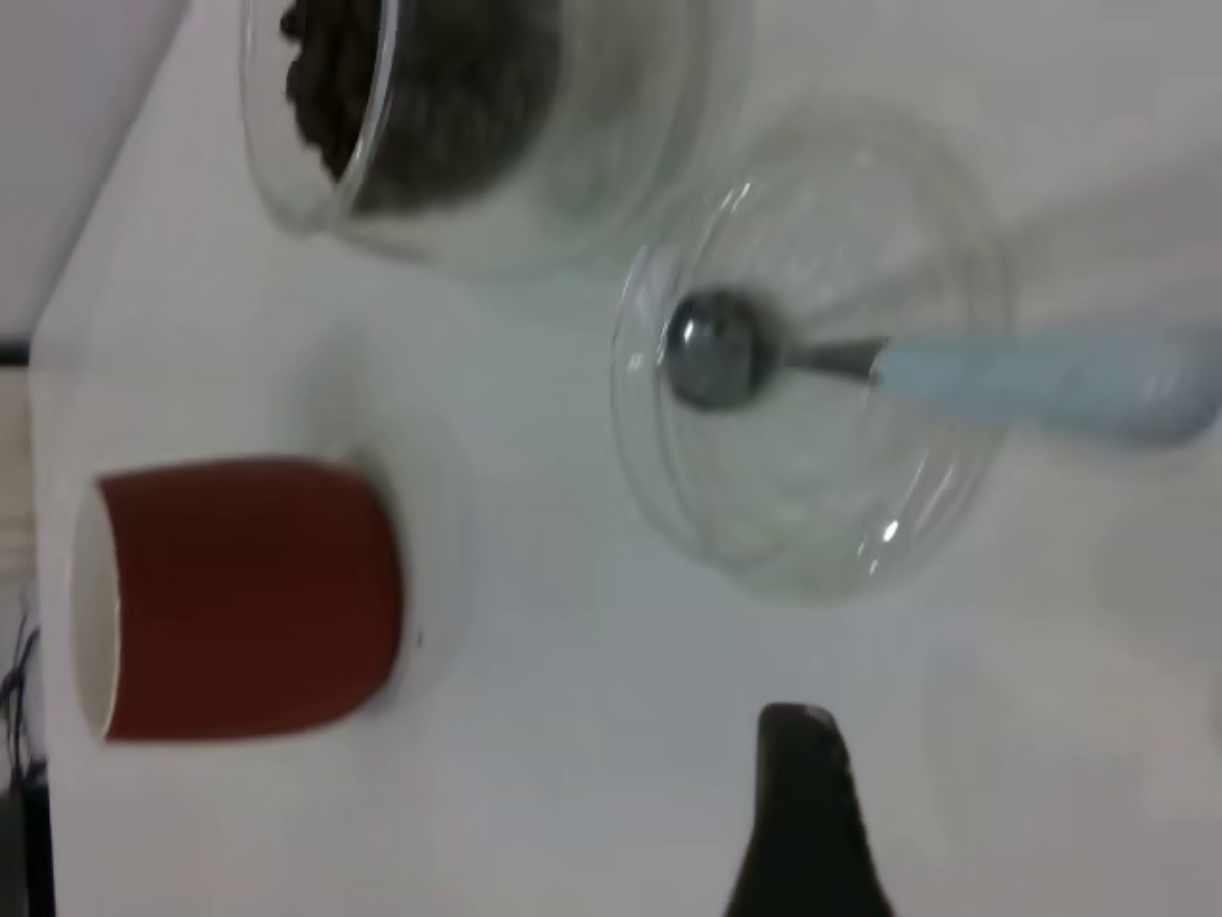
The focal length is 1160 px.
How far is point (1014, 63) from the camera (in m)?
0.192
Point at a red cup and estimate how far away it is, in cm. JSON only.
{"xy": [239, 591], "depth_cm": 34.6}
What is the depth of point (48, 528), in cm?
88.7
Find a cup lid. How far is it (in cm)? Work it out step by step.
Position in the image: (812, 488)
Opposite edges: (792, 595), (827, 111)
Apparent size = sqrt((827 - 792)^2 + (595 - 111)^2) = 485 px
Real size: about 9.6 cm
Depth = focal length * real size / apparent size = 1160 * 9.6 / 485 = 23.0 cm
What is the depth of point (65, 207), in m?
0.750
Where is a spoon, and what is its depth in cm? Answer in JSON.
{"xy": [1117, 383], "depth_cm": 17.7}
